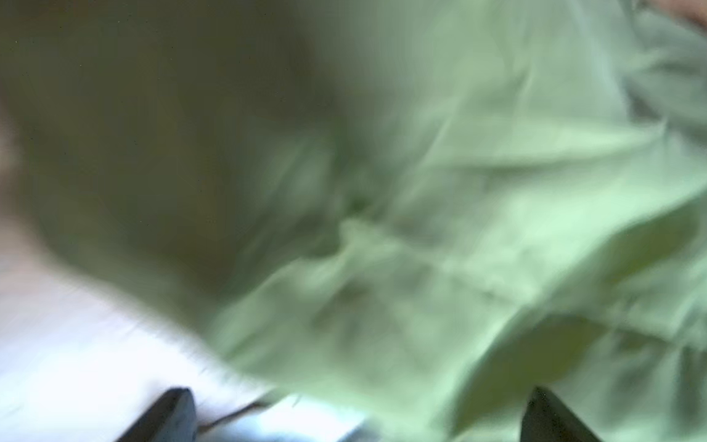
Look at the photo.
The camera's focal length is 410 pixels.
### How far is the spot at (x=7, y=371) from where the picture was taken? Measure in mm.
123

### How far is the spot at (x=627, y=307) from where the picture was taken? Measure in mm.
160

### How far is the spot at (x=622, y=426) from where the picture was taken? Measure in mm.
147

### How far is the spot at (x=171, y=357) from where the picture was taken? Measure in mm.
148

